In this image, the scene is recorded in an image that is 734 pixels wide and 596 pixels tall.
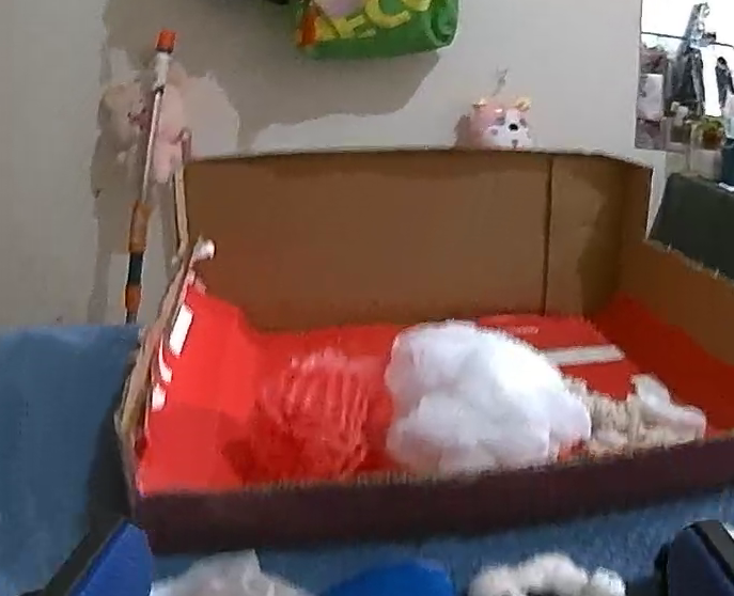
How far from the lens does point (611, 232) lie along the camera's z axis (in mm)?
519

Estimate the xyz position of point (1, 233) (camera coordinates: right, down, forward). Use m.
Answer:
(-0.862, -0.163, 1.383)

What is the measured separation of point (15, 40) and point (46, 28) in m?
0.082

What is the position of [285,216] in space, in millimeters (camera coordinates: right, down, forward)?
(-60, -61, 483)

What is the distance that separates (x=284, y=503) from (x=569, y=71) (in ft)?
4.379

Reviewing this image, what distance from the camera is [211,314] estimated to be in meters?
0.457

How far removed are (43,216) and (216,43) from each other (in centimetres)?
55.2

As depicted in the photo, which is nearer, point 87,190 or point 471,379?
point 471,379

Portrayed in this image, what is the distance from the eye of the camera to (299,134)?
1365 mm

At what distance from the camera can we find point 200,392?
1.187ft

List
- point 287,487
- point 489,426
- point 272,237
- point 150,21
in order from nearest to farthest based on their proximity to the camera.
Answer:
point 287,487 < point 489,426 < point 272,237 < point 150,21

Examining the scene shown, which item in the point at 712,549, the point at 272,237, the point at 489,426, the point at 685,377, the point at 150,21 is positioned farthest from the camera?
the point at 150,21

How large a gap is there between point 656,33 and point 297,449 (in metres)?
1.424

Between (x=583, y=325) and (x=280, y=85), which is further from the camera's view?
(x=280, y=85)

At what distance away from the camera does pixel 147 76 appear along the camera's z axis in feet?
4.159

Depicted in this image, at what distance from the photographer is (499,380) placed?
0.287 m

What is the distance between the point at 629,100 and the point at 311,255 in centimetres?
117.2

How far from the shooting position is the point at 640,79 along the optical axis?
136.8cm

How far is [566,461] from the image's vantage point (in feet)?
0.865

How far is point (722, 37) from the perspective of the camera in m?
1.340

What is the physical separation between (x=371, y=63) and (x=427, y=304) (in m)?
0.951

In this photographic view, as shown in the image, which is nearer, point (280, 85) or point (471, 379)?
point (471, 379)

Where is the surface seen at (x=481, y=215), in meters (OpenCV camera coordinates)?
(0.088, -0.065, 0.503)
